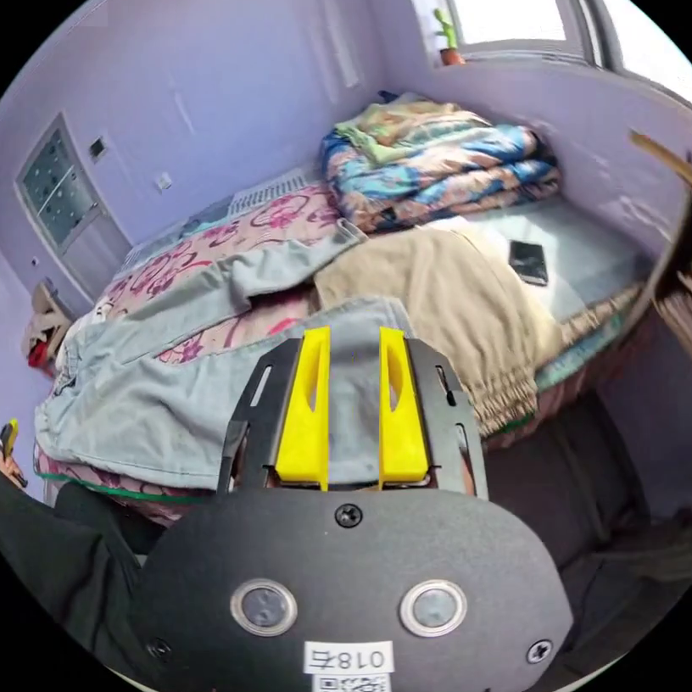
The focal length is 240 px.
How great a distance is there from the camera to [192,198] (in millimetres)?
1271

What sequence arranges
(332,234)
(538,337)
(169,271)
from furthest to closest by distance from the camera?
(169,271)
(332,234)
(538,337)

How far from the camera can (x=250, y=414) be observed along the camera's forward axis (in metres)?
0.077

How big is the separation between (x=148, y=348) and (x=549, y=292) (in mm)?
954

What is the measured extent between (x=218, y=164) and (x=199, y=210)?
0.349 m

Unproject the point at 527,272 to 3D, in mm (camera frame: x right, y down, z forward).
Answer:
(377, -149, 395)

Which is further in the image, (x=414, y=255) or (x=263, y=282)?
(x=263, y=282)

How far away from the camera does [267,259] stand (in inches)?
22.52

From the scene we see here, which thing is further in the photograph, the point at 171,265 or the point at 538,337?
the point at 171,265

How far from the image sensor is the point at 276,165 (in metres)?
1.279

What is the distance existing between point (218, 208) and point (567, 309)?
1.664 metres

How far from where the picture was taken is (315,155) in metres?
1.290

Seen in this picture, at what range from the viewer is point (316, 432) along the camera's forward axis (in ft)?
0.234

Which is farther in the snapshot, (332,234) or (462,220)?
(332,234)

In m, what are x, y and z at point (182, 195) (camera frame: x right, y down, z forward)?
(-1.148, -1.016, 1.227)

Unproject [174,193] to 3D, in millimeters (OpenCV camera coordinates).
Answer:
(-1207, -1026, 1195)

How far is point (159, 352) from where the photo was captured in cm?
50.6

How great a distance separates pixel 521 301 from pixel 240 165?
1.736m

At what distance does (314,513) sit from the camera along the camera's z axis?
4.6 centimetres

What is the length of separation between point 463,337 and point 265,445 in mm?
299

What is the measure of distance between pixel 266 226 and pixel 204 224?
23.13 inches

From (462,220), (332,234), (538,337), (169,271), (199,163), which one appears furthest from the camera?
(199,163)

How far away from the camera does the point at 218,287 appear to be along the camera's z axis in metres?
0.574
